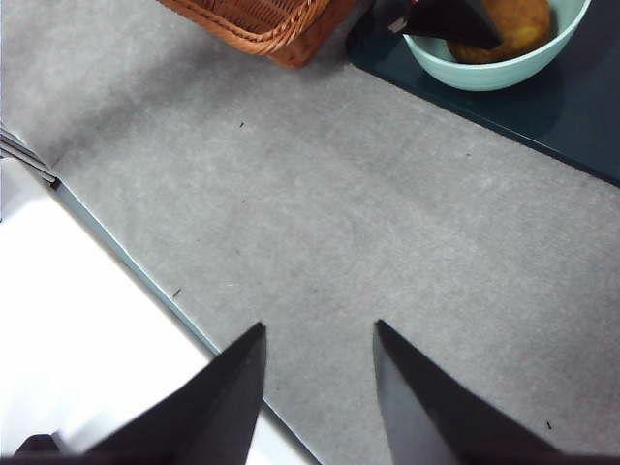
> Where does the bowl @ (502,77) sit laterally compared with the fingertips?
119 mm right
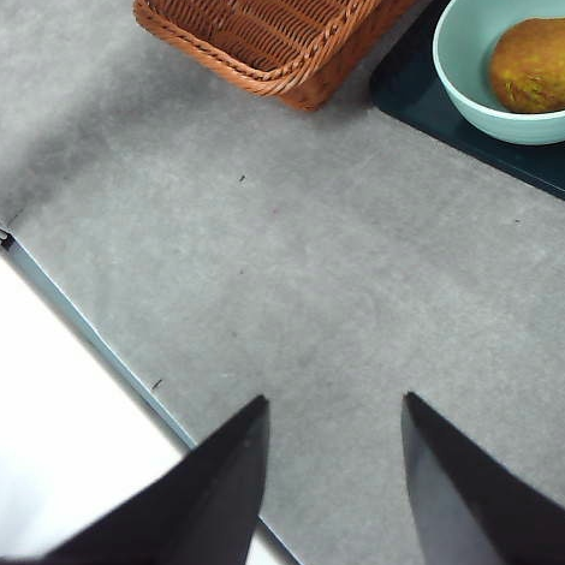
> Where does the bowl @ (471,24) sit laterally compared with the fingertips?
86 mm right
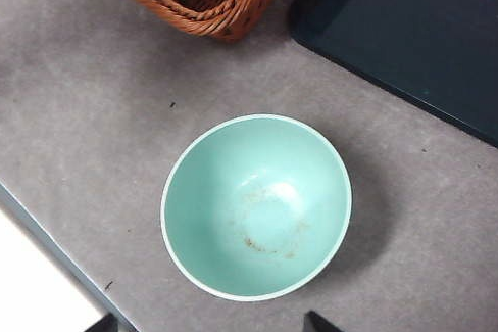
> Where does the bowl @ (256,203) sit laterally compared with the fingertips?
35 mm right
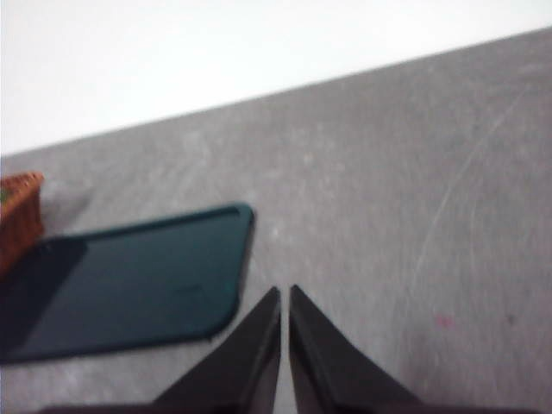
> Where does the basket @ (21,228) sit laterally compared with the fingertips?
295 mm left
